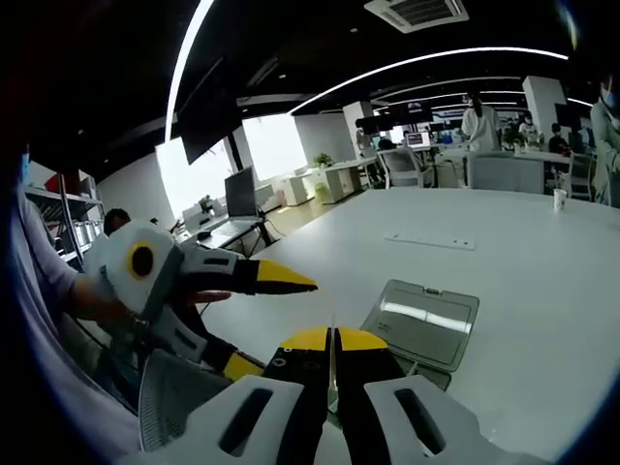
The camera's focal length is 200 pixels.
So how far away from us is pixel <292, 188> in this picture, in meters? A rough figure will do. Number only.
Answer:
4.63
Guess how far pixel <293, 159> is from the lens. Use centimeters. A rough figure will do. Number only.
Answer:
500
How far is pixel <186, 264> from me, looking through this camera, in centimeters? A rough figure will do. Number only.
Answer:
16
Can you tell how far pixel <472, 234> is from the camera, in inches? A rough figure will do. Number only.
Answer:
20
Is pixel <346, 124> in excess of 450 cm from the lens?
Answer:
Yes.
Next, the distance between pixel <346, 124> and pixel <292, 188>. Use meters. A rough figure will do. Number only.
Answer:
2.99
